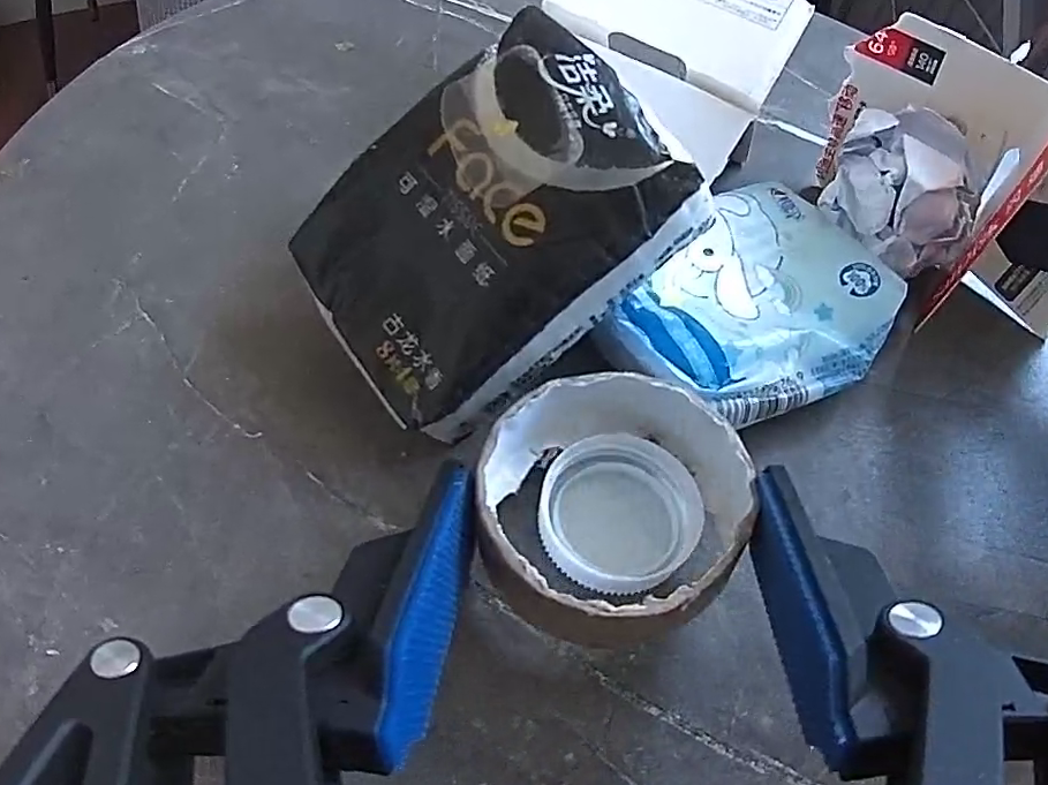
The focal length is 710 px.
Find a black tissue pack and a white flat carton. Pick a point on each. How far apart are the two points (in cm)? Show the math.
Black tissue pack: pixel (491, 231), depth ≈ 12.8 cm
White flat carton: pixel (676, 12), depth ≈ 20.5 cm
Offset across the image ≈ 8.7 cm
Depth offset = 20.5 − 12.8 = 7.7 cm
Straight-line distance = √(offset across the image² + depth offset²) = √(8.7² + 7.7²) = 11.6 cm
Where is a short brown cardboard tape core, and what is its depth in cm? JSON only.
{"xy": [618, 519], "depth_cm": 12.1}
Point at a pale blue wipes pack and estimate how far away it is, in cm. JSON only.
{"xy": [768, 311], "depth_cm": 16.9}
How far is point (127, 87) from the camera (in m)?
0.20
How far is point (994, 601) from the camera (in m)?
0.14
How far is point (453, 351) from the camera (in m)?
0.12
